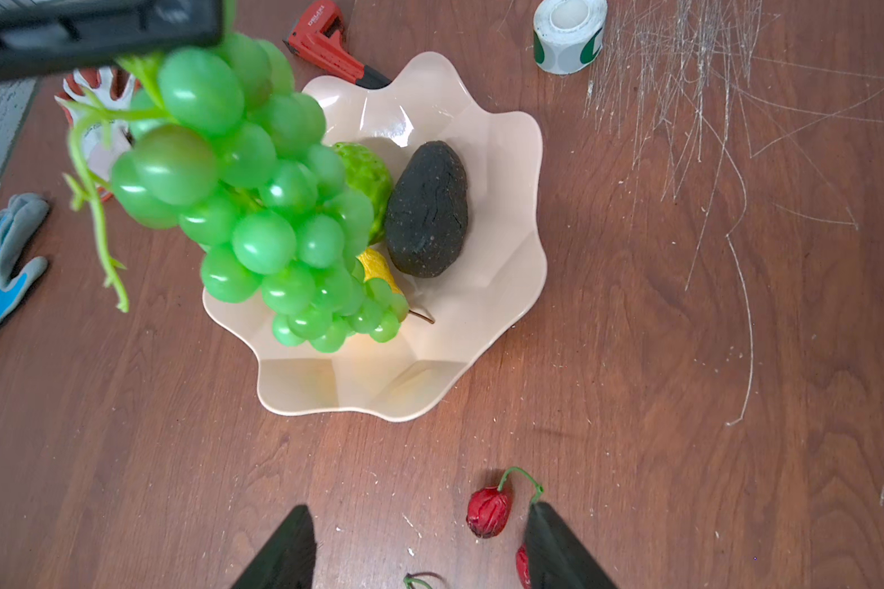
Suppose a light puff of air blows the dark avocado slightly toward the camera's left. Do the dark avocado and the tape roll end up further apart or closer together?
further apart
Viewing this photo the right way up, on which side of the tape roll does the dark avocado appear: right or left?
left
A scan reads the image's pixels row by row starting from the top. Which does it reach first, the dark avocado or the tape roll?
the tape roll
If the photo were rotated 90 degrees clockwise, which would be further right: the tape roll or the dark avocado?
the tape roll
